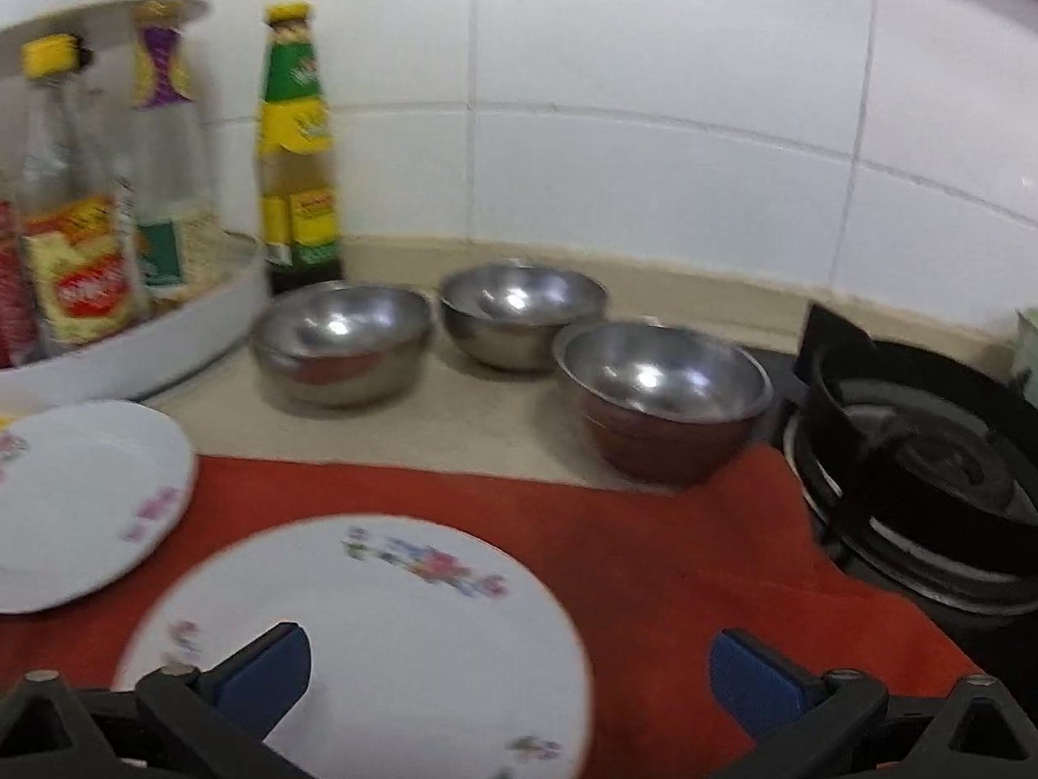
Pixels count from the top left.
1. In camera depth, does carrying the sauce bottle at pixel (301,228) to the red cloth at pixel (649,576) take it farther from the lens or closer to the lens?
Closer.
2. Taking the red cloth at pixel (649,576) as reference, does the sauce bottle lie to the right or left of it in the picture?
Left.
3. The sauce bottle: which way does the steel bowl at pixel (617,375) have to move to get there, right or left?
Left.
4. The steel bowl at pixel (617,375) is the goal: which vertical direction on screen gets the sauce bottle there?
Down.
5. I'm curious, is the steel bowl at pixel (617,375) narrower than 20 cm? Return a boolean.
True
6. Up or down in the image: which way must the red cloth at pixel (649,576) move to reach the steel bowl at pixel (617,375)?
Up.
